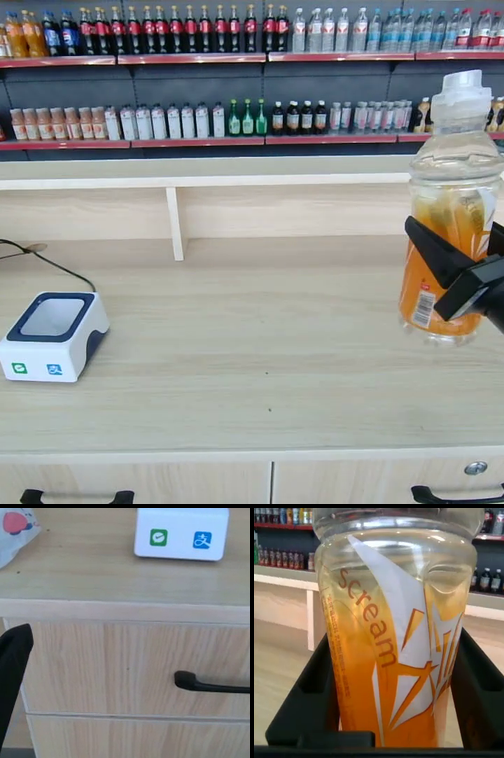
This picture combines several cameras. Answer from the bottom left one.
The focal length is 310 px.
The actual distance between the drawer at (113, 668) and the point at (248, 721) is close to seventeen centimetres.
The distance between the lens and the point at (248, 721) is thirty-three centimetres.
The camera depth at the point at (229, 696) is thirty centimetres.
The distance from the camera to the point at (201, 557) is thirty-one centimetres.
The point at (124, 661) lies at roughly twenty-eight centimetres from the camera.
Seen from the camera, the point at (109, 684) lies at a depth of thirty centimetres.
The camera depth at the drawer at (113, 668) is twenty-eight centimetres.
